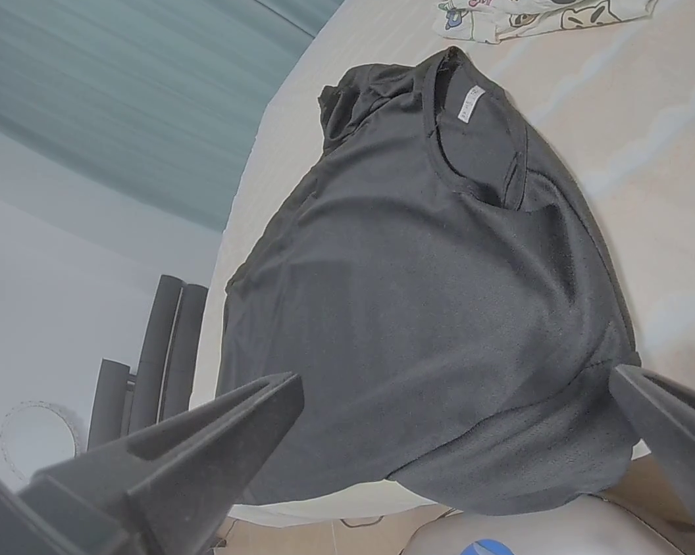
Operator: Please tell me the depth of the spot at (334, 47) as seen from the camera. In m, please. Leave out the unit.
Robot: 0.79
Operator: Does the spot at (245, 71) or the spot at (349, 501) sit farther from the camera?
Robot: spot at (245, 71)
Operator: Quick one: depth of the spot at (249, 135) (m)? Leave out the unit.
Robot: 2.01
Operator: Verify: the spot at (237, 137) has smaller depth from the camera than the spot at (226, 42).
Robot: nope
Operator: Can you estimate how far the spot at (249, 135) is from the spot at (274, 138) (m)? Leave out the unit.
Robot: 1.24
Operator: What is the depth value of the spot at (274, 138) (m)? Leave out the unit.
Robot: 0.94
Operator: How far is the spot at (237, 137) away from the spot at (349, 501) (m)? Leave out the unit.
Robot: 2.13
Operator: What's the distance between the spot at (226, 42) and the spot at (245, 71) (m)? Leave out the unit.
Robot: 0.19
